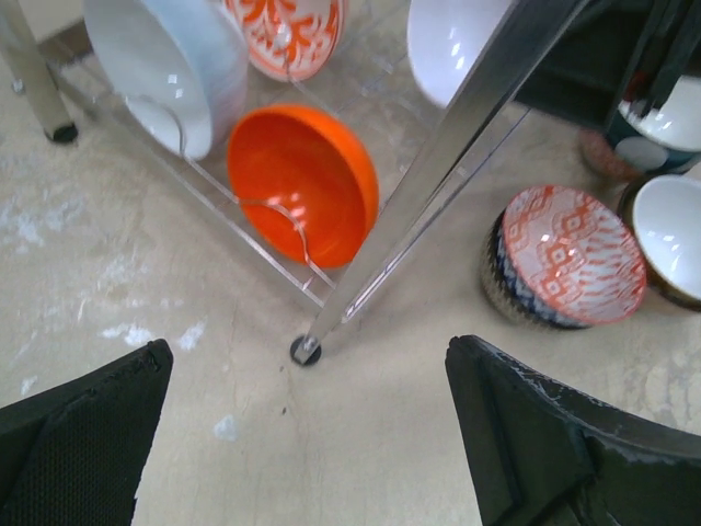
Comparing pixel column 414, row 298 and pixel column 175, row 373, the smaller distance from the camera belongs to pixel column 175, row 373.
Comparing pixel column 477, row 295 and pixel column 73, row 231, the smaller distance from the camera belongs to pixel column 73, row 231.
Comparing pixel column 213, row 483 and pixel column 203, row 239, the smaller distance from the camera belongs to pixel column 213, row 483.
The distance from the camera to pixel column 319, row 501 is 12.7 inches.
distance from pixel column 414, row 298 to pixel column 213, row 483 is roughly 8.1 inches
